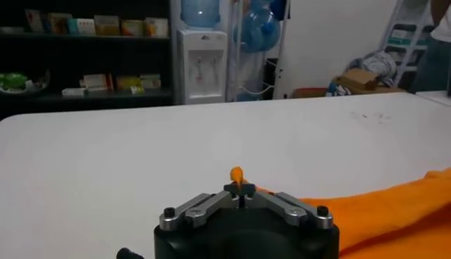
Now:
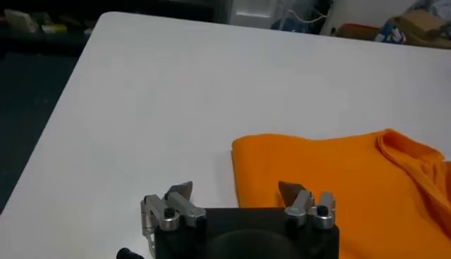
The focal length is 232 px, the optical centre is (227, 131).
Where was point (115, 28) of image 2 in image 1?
[11, 129]
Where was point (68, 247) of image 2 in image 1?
out of view
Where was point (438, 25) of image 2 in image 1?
[373, 77]
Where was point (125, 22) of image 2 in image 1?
[26, 122]
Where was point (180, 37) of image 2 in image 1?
[79, 126]
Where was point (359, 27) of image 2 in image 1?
[308, 90]
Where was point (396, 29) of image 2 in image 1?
[339, 86]
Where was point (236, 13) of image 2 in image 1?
[189, 96]
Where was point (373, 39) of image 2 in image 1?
[323, 96]
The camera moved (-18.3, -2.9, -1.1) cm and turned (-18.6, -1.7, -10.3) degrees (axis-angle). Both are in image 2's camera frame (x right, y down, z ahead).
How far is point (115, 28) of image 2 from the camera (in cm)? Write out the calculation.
Same point in image 1: (11, 129)
Lens distortion: small
Without the rotation = (11, 129) rotated by (18.6, 1.7, 10.3) degrees = (17, 11)
Disparity in x = 17 - 115 = -98 px
Pixels from centre = 17 - 227 = -210 px
Depth = (focal length * move right - pixels from centre * move ahead) / disparity = (232 * (-18.3) - (-210) * (-1.1)) / (-98) = (-4245.6 - 231) / (-98) = -4476.6 / (-98) = 45.7 cm
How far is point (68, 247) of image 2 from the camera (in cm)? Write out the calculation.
Same point in image 1: out of view, so can't triangulate
Depth by eye: about 19.8 cm
